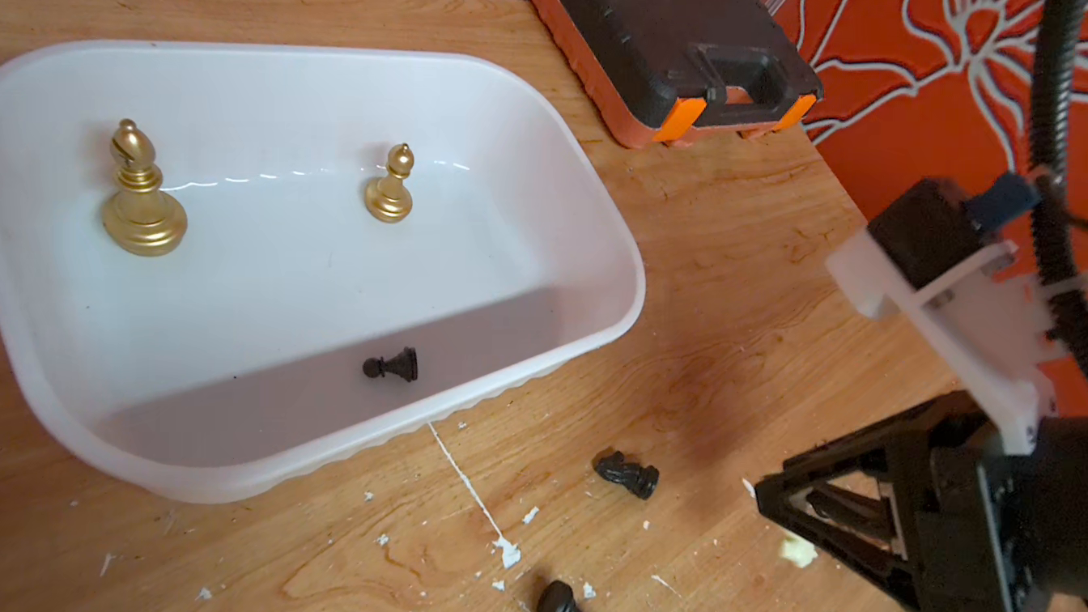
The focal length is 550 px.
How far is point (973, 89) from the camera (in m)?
0.554
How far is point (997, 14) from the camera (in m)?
0.526
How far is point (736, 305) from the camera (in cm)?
41.1
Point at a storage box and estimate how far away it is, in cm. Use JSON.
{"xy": [616, 259], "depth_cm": 28.3}
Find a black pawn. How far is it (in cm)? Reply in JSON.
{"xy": [393, 368], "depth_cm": 25.3}
